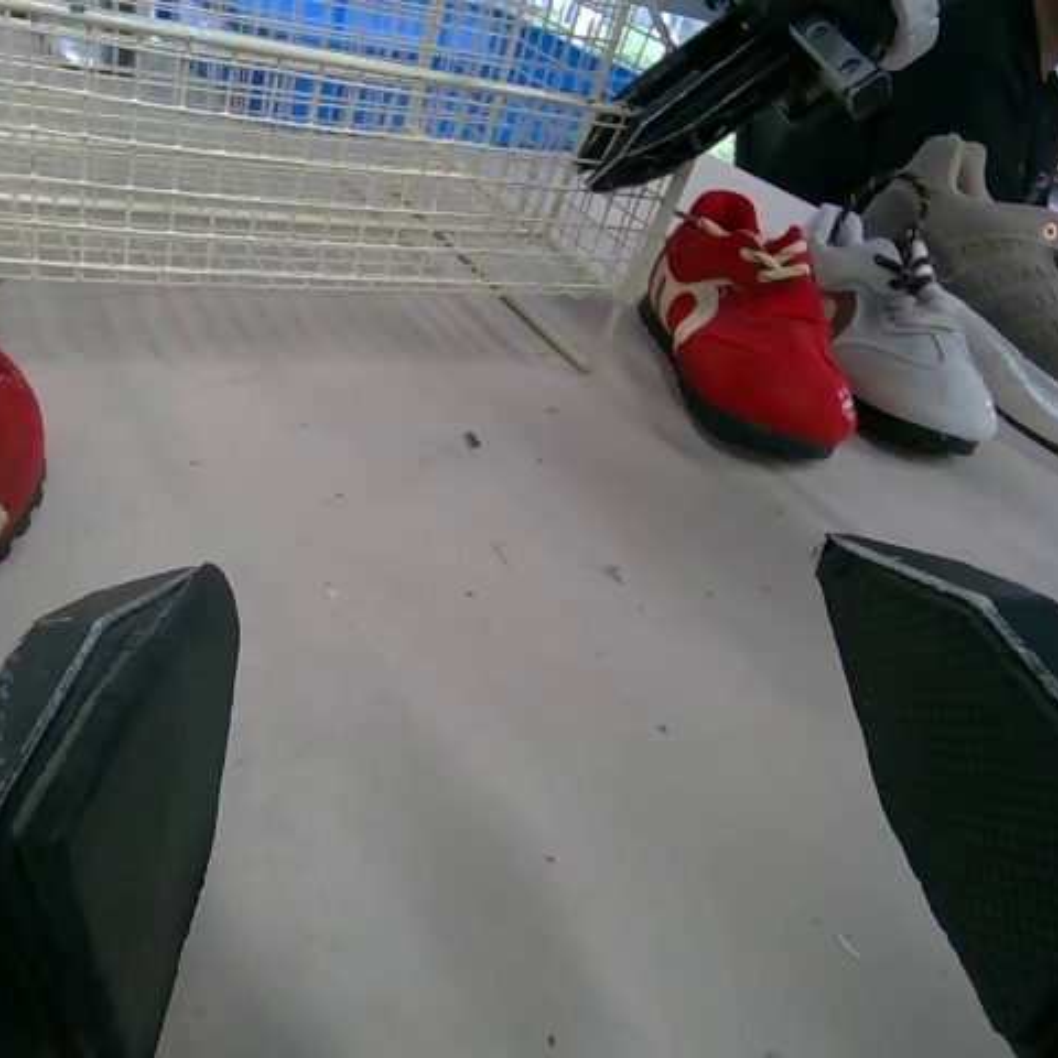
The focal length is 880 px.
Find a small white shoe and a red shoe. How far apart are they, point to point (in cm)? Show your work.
Small white shoe: pixel (900, 342), depth ≈ 39.9 cm
Red shoe: pixel (732, 307), depth ≈ 38.2 cm
Difference in the image plane ≈ 8.3 cm
Depth difference = 39.9 − 38.2 = 1.7 cm
Distance = √(difference in the image plane² + depth difference²) = √(8.3² + 1.7²) = 8.5 cm
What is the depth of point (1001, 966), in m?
0.070
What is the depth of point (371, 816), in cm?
17.7
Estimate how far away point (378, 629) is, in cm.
22.1
